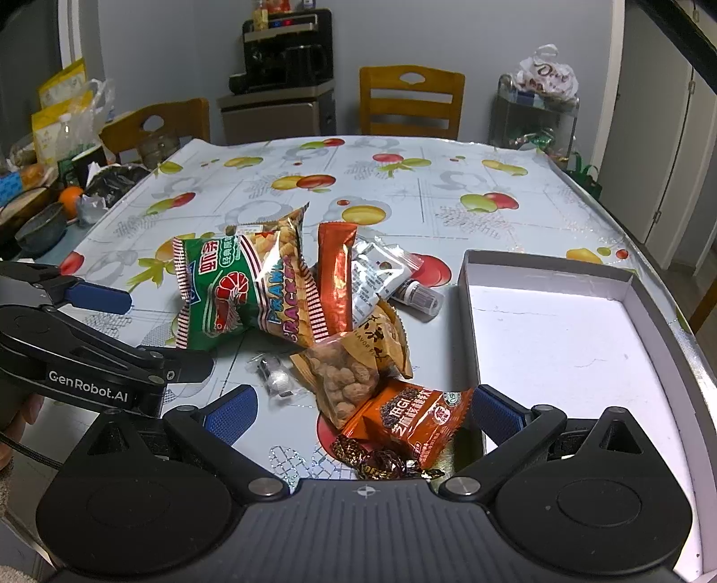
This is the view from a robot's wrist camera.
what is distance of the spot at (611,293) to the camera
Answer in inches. 11.0 inches
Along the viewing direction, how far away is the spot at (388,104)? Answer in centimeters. 120.5 centimeters
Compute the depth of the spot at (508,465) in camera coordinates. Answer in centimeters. 6.2 centimeters
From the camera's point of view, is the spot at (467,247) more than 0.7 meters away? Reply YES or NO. NO
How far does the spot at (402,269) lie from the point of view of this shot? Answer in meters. 0.280 meters
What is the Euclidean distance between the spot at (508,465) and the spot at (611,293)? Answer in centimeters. 31.8 centimeters
